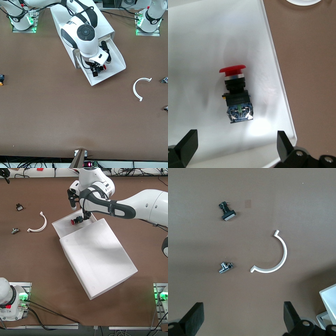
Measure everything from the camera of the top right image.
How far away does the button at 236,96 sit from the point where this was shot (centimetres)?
18.5
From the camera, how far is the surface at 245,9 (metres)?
0.212
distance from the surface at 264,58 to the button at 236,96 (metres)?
0.075
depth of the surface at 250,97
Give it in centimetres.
21.3
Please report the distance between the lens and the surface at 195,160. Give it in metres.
0.208
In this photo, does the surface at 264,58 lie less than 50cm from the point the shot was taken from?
Yes.
